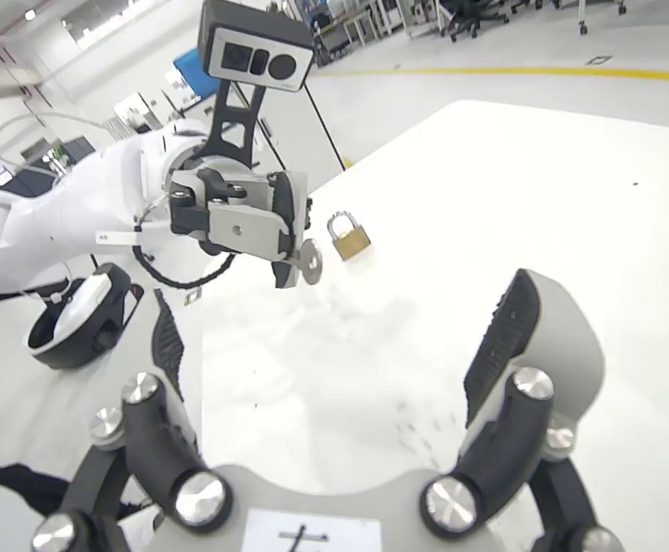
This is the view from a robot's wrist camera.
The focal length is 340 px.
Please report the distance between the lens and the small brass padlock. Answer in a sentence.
The range from the camera to the small brass padlock is 43.9cm.

